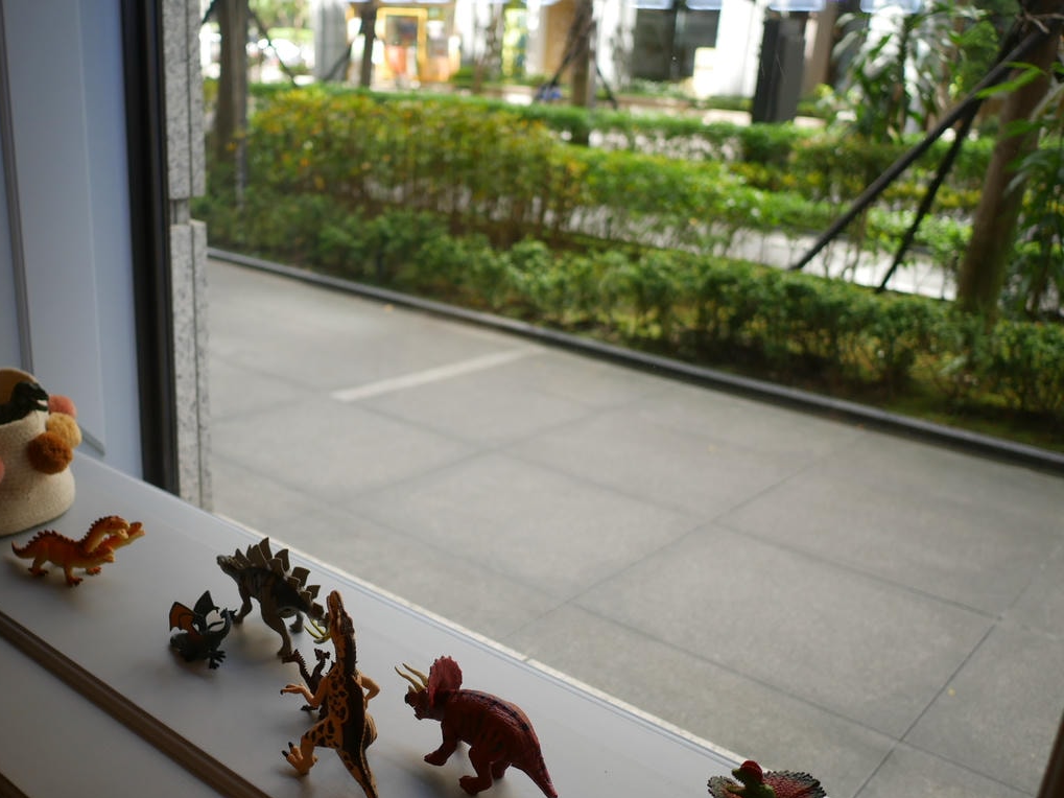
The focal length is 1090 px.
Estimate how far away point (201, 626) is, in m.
0.982
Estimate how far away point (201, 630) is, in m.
0.982
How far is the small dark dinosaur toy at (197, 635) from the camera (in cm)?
100.7
